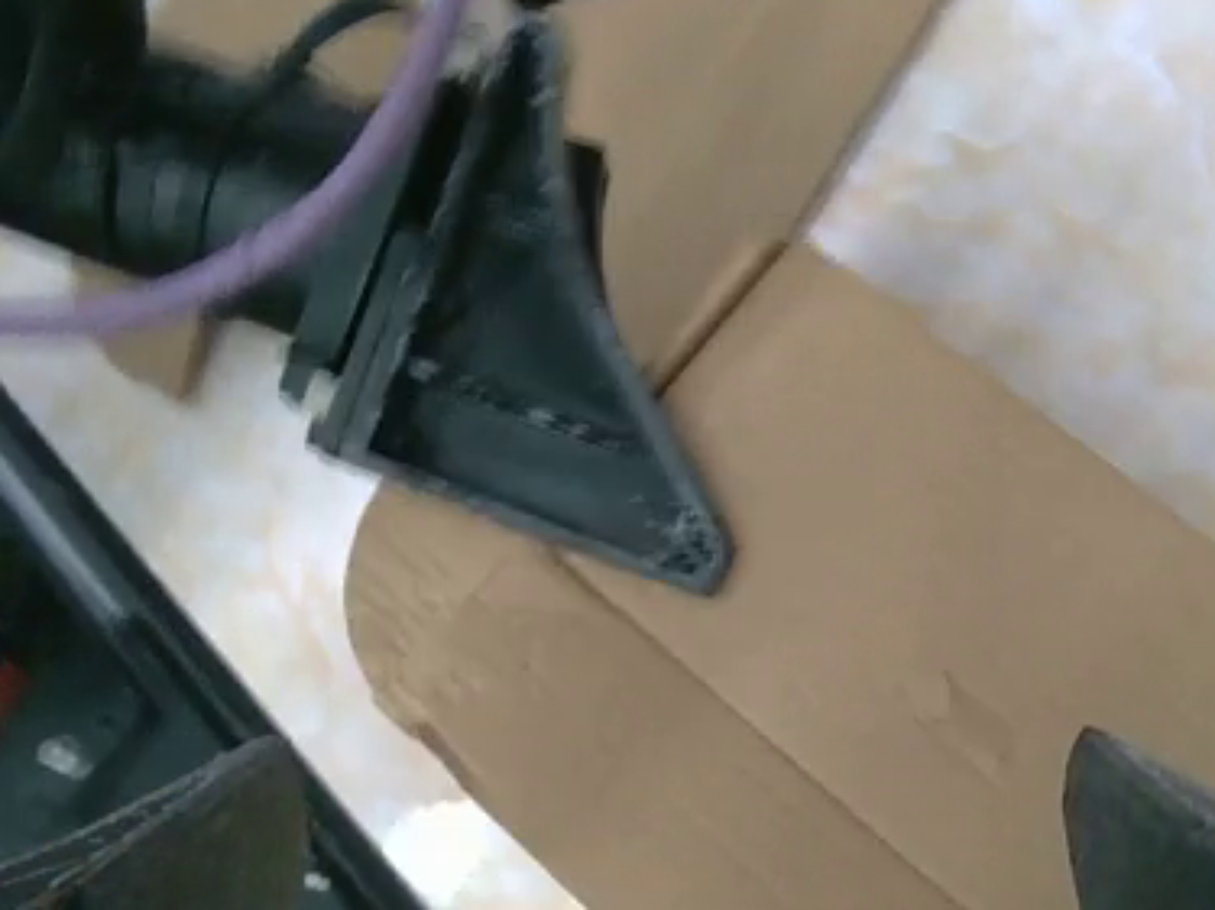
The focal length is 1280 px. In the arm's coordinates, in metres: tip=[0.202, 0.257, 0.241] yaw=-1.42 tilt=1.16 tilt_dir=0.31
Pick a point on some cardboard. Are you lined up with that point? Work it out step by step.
Cardboard: pixel (795, 775)
Where the gripper would land if lowered straight down: (895, 831)
Offset right in the image ≈ -0.020 m
Offset up in the image ≈ 0.011 m
Image right, in the arm's axes = (cos(yaw), sin(yaw)) = (cos(-1.42), sin(-1.42)) = (0.150, -0.989)
Image up, in the arm's axes = (-sin(yaw), cos(yaw)) = (0.989, 0.150)
Move = offset right × image right + offset up × image up = -0.020 × (0.150, -0.989) + 0.011 × (0.989, 0.150) = (0.008, 0.021) m
Target = tip + move = (0.202, 0.257) + (0.008, 0.021) = (0.210, 0.278) m
Distance to move = √(0.008² + 0.021²) = 0.022 m
Lined up (within 0.02 m)? 0.022 ≥ 0.02, so no
